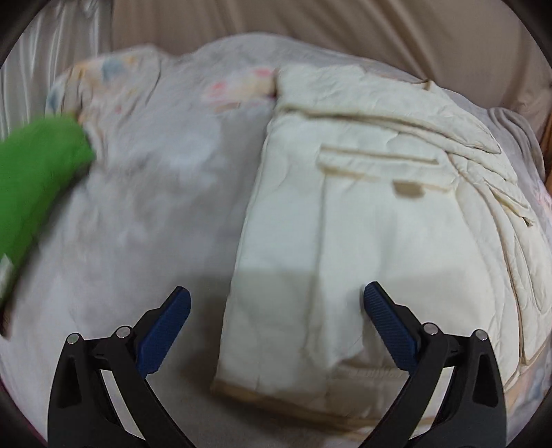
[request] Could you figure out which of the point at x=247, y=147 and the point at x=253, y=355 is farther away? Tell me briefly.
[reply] The point at x=247, y=147 is the more distant one.
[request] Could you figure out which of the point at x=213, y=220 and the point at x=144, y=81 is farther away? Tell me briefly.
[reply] The point at x=144, y=81 is the more distant one.
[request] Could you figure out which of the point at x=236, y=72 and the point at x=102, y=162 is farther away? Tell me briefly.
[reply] The point at x=236, y=72 is the more distant one.
